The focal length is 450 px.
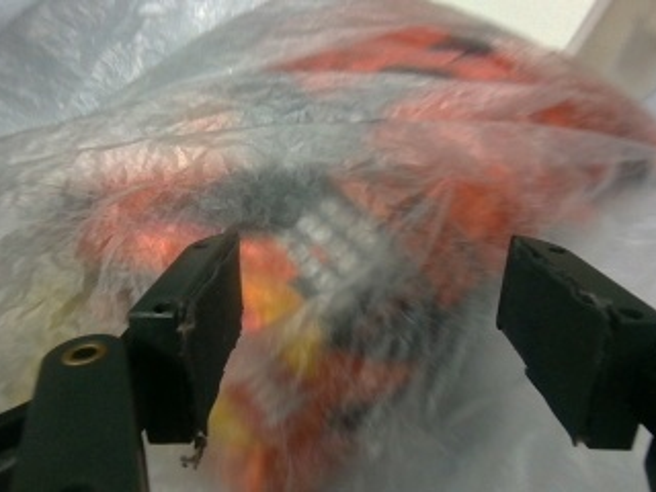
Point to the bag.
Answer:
[365,206]

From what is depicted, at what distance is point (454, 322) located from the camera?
0.17m

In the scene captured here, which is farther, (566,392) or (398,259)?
(398,259)

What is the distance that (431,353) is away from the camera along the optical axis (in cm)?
16.7

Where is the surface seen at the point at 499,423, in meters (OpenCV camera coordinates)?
(0.063, 0.065, 0.163)

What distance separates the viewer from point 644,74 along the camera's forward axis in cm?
19.9

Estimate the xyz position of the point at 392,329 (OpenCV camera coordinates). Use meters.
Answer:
(0.024, 0.031, 0.167)

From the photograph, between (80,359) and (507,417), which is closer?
(80,359)

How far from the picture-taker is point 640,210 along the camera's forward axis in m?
0.20

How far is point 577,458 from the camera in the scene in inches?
6.01

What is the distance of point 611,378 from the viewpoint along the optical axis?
70mm

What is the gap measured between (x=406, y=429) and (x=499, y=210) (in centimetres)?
9.2

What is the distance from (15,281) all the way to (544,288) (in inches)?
8.48

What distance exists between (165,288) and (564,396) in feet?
0.24

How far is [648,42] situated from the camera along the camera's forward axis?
0.18 meters

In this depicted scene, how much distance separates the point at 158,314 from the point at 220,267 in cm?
2.3

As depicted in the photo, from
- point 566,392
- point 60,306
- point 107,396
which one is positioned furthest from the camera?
point 60,306

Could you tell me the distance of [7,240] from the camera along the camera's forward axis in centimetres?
21.1
